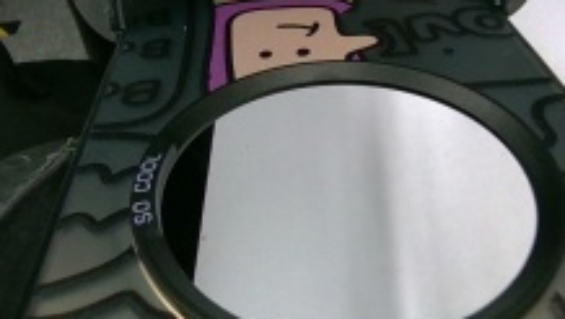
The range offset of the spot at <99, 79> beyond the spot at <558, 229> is 0.279 m.
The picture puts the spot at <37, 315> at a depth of 0.061 m.
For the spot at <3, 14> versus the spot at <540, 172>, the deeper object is the spot at <3, 14>.
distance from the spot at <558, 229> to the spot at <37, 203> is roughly 0.068 m
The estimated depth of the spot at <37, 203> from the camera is 0.080 m.
